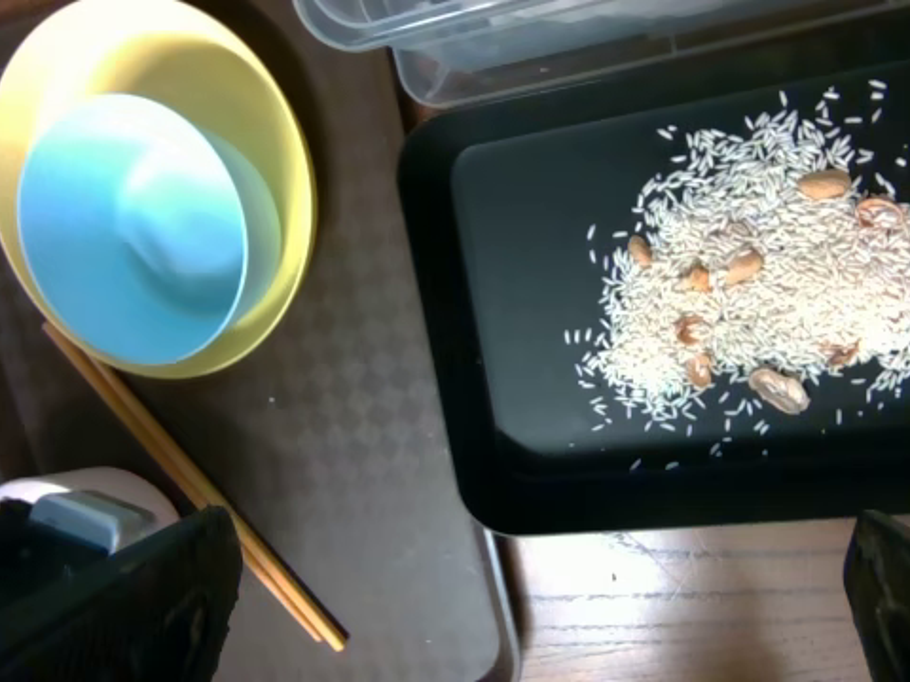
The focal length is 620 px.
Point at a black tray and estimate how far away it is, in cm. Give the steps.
Pixel: (526, 169)
Edge pixels: (766, 44), (793, 517)
Span in pixels = sqrt((793 - 766)^2 + (517 - 44)^2) = 474 px
Physical span ≈ 20.0 cm
Depth = focal length * physical span / span in pixels = 620 * 20.0 / 474 = 26.2 cm
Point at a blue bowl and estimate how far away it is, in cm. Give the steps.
Pixel: (133, 230)
Edge pixels: (64, 322), (209, 142)
Span in pixels = sqrt((209 - 64)^2 + (322 - 142)^2) = 231 px
Physical span ≈ 11.0 cm
Depth = focal length * physical span / span in pixels = 620 * 11.0 / 231 = 29.5 cm
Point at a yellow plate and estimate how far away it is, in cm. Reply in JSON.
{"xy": [146, 48], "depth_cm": 30.0}
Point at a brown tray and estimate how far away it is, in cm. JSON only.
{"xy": [309, 427], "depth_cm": 33.1}
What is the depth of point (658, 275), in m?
0.277
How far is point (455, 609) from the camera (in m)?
0.337
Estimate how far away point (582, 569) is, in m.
0.321
